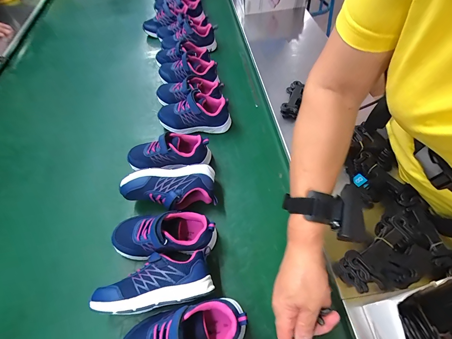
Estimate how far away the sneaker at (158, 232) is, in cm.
38.7
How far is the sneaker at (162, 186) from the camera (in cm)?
43.1
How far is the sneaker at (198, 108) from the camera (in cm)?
55.2
